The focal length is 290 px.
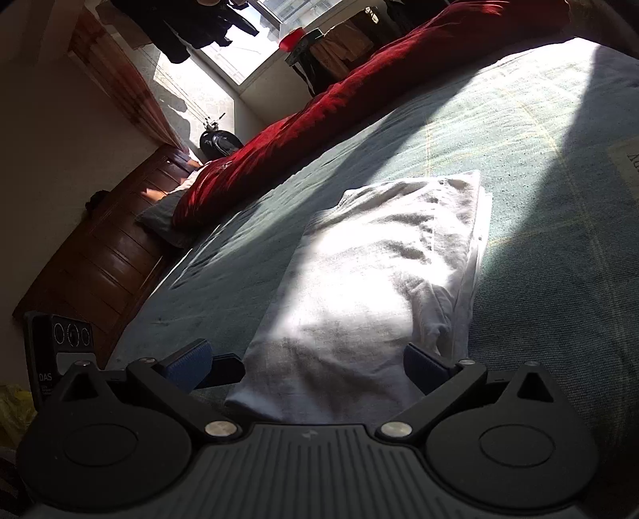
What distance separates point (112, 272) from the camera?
4.165ft

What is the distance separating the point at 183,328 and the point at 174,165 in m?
1.638

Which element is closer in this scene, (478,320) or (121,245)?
(478,320)

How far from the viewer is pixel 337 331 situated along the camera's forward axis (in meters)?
0.228

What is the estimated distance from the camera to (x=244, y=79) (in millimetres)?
2440

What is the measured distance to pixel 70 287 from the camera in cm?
108.4

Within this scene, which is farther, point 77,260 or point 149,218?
point 149,218

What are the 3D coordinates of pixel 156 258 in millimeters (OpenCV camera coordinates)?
(-847, -72, 1479)

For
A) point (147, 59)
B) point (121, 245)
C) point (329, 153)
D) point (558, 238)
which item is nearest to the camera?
point (558, 238)

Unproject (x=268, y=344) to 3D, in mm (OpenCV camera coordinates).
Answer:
(-41, 70, 278)

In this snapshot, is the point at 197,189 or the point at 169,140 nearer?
the point at 197,189

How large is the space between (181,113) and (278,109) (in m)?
0.906

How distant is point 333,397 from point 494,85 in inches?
21.20

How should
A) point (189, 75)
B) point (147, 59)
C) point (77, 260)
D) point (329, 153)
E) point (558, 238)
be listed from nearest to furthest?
point (558, 238), point (329, 153), point (77, 260), point (147, 59), point (189, 75)

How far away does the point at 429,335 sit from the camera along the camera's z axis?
16.2 centimetres

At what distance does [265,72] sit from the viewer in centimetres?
221.8

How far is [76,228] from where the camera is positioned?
3.887 ft

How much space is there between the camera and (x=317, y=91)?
169.2 cm

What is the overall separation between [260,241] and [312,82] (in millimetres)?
1643

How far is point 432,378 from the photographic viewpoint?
98 millimetres

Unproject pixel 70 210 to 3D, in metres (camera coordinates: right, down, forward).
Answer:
(-1.320, -0.332, 1.203)

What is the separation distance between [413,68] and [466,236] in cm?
60.3

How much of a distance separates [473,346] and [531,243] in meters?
0.090
